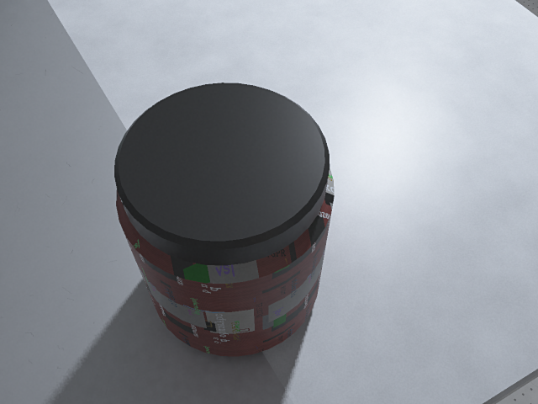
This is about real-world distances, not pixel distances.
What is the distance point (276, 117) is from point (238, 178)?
0.108ft

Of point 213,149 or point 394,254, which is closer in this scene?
point 213,149

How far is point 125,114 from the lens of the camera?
1.149 ft

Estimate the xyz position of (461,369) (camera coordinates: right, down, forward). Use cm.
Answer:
(9.1, 7.9, 25.3)

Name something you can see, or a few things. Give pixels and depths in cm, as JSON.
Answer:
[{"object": "jar", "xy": [227, 214], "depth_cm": 18.2}]

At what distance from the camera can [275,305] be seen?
216 mm

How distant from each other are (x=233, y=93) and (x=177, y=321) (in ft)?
0.33

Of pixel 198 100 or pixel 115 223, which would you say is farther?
pixel 115 223

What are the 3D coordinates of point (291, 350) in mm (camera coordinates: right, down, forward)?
(11, 72, 258)

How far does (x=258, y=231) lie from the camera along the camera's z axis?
0.583ft

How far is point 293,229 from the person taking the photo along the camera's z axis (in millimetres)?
184

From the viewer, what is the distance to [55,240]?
0.29 meters

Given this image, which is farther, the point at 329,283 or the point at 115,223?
the point at 115,223

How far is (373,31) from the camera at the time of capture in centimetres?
40.0

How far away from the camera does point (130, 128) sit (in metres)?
0.20

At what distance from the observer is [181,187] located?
0.617 ft

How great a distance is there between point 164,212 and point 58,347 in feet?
0.40

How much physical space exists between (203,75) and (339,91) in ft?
0.31
